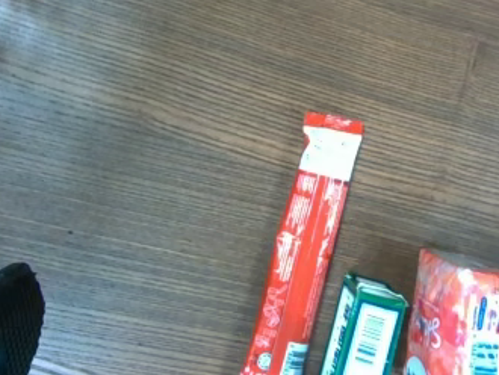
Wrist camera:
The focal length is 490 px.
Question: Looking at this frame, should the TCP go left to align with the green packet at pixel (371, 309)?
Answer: Nope.

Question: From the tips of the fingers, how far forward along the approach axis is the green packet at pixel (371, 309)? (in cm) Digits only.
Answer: 9.2

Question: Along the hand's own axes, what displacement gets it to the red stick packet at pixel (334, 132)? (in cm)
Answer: 2.5 right / 4.7 down / 15.3 forward

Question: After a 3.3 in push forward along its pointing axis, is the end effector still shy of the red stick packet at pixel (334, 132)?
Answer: Yep.

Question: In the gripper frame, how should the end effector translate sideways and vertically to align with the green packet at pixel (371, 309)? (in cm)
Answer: 3.9 right / 10.6 down

